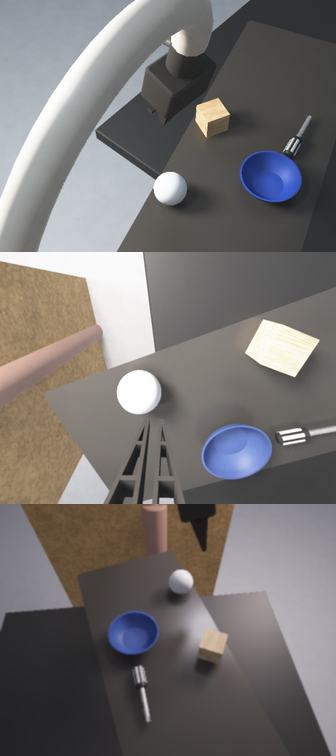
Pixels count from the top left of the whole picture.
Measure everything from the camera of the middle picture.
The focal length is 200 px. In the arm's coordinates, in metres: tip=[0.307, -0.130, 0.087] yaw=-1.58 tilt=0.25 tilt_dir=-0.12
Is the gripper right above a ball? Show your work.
Ball: at (139, 392)
Where the gripper would land: (159, 356)
Error right in the image ≈ -0.023 m
Error up in the image ≈ -0.027 m
Image right, in the arm's axes = (cos(yaw), sin(yaw)) = (cos(-1.58), sin(-1.58)) = (-0.009, -1.000)
Image up, in the arm's axes = (-sin(yaw), cos(yaw)) = (1.000, -0.009)
Move = error right × image right + error up × image up = -0.023 × (-0.009, -1.000) + (-0.027) × (1.000, -0.009) = (-0.027, 0.023) m
Goal = tip + move = (0.307, -0.130) + (-0.027, 0.023) = (0.280, -0.107) m
Length of the move = √((-0.027)² + 0.023²) = 0.035 m
Lined up (within 0.02 m)? 0.035 ≥ 0.02, so no
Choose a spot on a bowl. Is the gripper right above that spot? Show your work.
Bowl: at (236, 451)
Where the gripper would land: (159, 356)
Error right in the image ≈ 0.129 m
Error up in the image ≈ -0.164 m
Image right, in the arm's axes = (cos(yaw), sin(yaw)) = (cos(-1.58), sin(-1.58)) = (-0.009, -1.000)
Image up, in the arm's axes = (-sin(yaw), cos(yaw)) = (1.000, -0.009)
Move = error right × image right + error up × image up = 0.129 × (-0.009, -1.000) + (-0.164) × (1.000, -0.009) = (-0.165, -0.128) m
Goal = tip + move = (0.307, -0.130) + (-0.165, -0.128) = (0.142, -0.258) m
Length of the move = √((-0.165)² + (-0.128)²) = 0.209 m
Lined up (within 0.02 m)? 0.209 ≥ 0.02, so no
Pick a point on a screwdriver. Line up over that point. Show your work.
Screwdriver: at (300, 434)
Where the gripper would land: (159, 356)
Error right in the image ≈ 0.215 m
Error up in the image ≈ -0.117 m
Image right, in the arm's axes = (cos(yaw), sin(yaw)) = (cos(-1.58), sin(-1.58)) = (-0.009, -1.000)
Image up, in the arm's axes = (-sin(yaw), cos(yaw)) = (1.000, -0.009)
Move = error right × image right + error up × image up = 0.215 × (-0.009, -1.000) + (-0.117) × (1.000, -0.009) = (-0.119, -0.214) m
Goal = tip + move = (0.307, -0.130) + (-0.119, -0.214) = (0.188, -0.344) m
Length of the move = √((-0.119)² + (-0.214)²) = 0.245 m
Lined up to begin with (within 0.02 m)? 0.245 ≥ 0.02, so no
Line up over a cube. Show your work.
Cube: at (281, 348)
Where the gripper would land: (159, 356)
Error right in the image ≈ 0.136 m
Error up in the image ≈ 0.026 m
Image right, in the arm's axes = (cos(yaw), sin(yaw)) = (cos(-1.58), sin(-1.58)) = (-0.009, -1.000)
Image up, in the arm's axes = (-sin(yaw), cos(yaw)) = (1.000, -0.009)
Move = error right × image right + error up × image up = 0.136 × (-0.009, -1.000) + 0.026 × (1.000, -0.009) = (0.025, -0.136) m
Goal = tip + move = (0.307, -0.130) + (0.025, -0.136) = (0.332, -0.266) m
Length of the move = √(0.025² + (-0.136)²) = 0.138 m
Lined up to begin with (within 0.02 m)? 0.138 ≥ 0.02, so no
